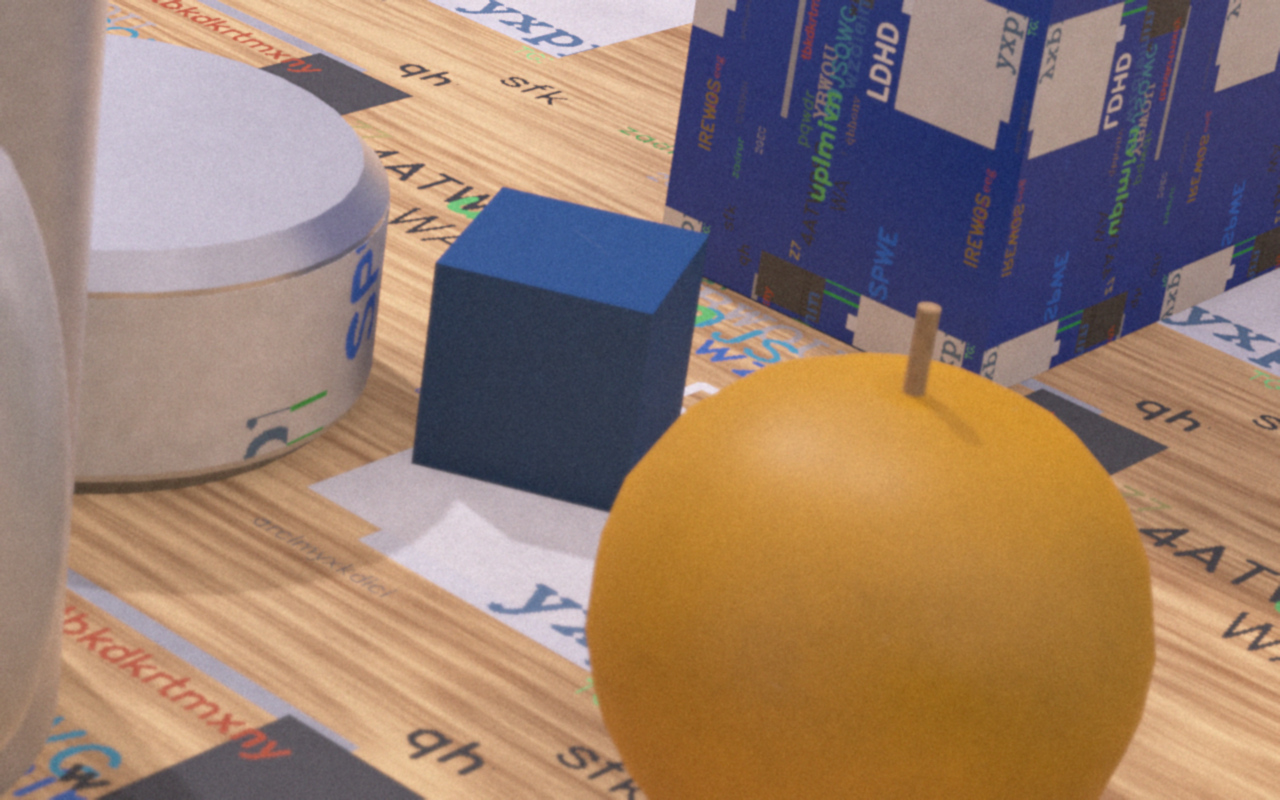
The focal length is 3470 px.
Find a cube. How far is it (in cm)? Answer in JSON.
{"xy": [556, 347], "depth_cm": 45.9}
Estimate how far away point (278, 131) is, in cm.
47.9
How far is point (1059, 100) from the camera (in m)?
0.497
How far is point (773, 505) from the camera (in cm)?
36.2
